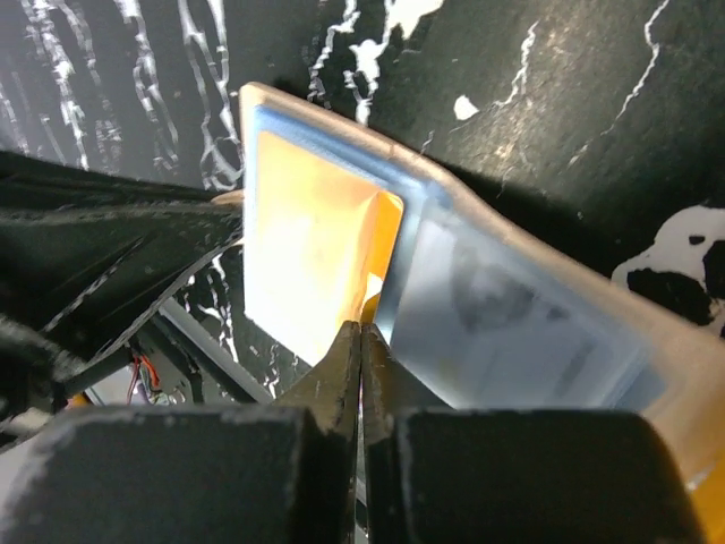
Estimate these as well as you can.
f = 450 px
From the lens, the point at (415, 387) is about 90 mm away.
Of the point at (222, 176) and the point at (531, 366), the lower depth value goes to the point at (531, 366).
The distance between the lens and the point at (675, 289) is 94 mm.
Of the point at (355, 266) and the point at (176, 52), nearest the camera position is the point at (355, 266).
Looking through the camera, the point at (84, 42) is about 213 mm away.
